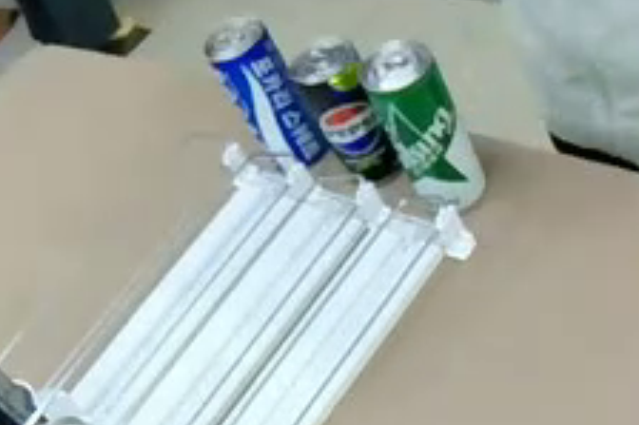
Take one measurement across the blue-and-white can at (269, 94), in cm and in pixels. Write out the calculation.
Physical size ≈ 13.7 cm
Edge pixels: (225, 23), (312, 164)
Size in pixels = √((312 − 225)² + (164 − 23)²) = 166 px
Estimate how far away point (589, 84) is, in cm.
88.3
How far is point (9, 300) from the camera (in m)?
0.921
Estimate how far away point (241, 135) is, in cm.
92.3
